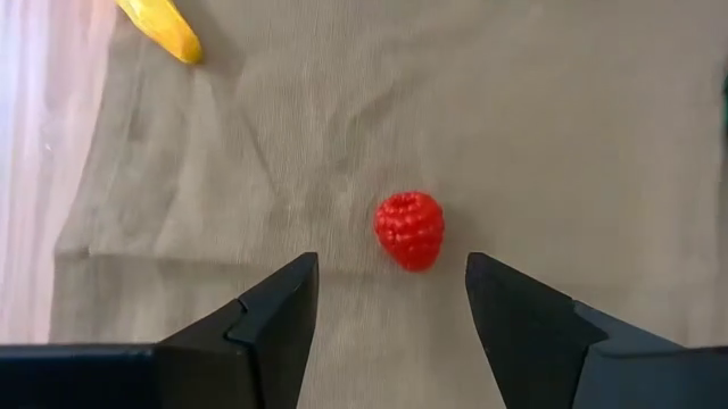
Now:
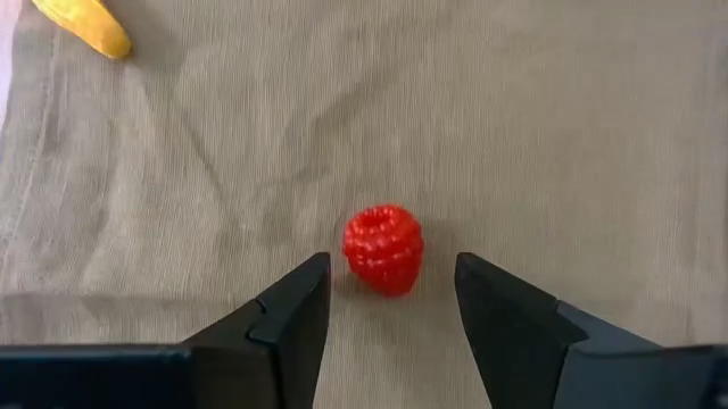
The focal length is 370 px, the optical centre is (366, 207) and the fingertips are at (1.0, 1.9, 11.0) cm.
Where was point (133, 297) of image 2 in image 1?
[197, 260]
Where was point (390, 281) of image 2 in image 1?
[414, 255]
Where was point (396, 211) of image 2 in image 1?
[422, 196]
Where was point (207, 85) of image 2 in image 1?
[262, 86]
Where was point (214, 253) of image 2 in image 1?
[264, 228]
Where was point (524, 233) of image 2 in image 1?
[536, 222]
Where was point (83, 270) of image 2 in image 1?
[157, 237]
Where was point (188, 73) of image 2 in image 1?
[247, 76]
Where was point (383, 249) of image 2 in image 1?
[410, 227]
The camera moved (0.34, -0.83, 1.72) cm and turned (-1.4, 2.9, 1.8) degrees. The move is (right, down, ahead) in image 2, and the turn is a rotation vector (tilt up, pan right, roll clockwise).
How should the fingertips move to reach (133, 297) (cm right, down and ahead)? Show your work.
In image 1: (197, 260)
Lens distortion: small
Corrected for the turn = (197, 260) rotated by (1.4, -2.9, -1.8) degrees = (176, 258)
Parallax in x = 176 - 133 = 43 px
Pixels from centre = 176 - 366 = -190 px
Depth = (focal length × move right - pixels from centre × move ahead) / parallax = (370 × 0.34 - (-190) × 1.72) / 43 = (125.8 - (-326.8)) / 43 = 452.6 / 43 = 10.5 cm
Right of the camera = (x - centre x) × depth / focal length = (133 - 366) × 10.5 / 370 = -6.6 cm
Down from the camera = (y - centre y) × depth / focal length = (297 - 207) × 10.5 / 370 = 2.6 cm
Offset = (right, down, depth) - fingertips = (-6.6, 2.6, 10.5) - (1.0, 1.9, 11.0) = (-7.6, 0.7, -0.5) cm
If I closed now, would that point be between the fingertips? no
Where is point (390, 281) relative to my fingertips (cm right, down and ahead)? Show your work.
In image 1: (414, 255)
Lens distortion: small
Corrected for the turn = (414, 255) rotated by (1.4, -2.9, -1.8) degrees = (396, 244)
Parallax in y = 244 - 281 = -37 px
Pixels from centre = 244 - 207 = 37 px
Depth = (focal length × move down - pixels from centre × move ahead) / parallax = (370 × (-0.83) - 37 × 1.72) / (-37) = (-307.1 - 63.64) / (-37) = -370.74 / (-37) = 10.0 cm
Right of the camera = (x - centre x) × depth / focal length = (390 - 366) × 10.0 / 370 = 0.6 cm
Down from the camera = (y - centre y) × depth / focal length = (281 - 207) × 10.0 / 370 = 2.0 cm
Offset = (right, down, depth) - fingertips = (0.6, 2.0, 10.0) - (1.0, 1.9, 11.0) = (-0.4, 0.1, -1.0) cm
If I closed now, would that point be between the fingertips? yes
